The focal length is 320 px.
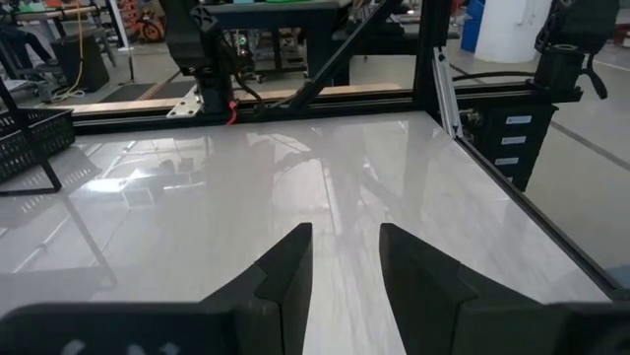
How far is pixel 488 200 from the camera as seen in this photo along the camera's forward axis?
33.6cm

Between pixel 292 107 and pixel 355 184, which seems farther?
pixel 292 107

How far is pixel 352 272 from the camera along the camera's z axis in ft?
0.867

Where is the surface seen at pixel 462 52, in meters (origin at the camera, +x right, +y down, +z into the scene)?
(1.754, -1.547, 3.844)

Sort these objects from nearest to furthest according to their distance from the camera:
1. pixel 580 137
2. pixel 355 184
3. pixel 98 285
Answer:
1. pixel 98 285
2. pixel 355 184
3. pixel 580 137

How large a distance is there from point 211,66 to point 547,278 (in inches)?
19.62

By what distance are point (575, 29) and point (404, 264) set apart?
2.018 feet

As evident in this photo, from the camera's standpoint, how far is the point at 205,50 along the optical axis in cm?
47.0

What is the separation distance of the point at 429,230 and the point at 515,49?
399.5cm

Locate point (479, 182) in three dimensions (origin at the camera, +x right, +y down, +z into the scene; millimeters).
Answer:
(186, 3, 363)

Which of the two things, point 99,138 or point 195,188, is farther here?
point 99,138

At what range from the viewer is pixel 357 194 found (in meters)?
0.356

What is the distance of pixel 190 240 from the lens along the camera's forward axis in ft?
1.002

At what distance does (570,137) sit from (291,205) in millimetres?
2319

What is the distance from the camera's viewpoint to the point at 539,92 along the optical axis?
546 mm

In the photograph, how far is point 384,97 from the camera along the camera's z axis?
1.892 feet

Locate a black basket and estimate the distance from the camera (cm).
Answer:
[29, 138], 36.5 cm

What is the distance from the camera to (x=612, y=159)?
1747 mm
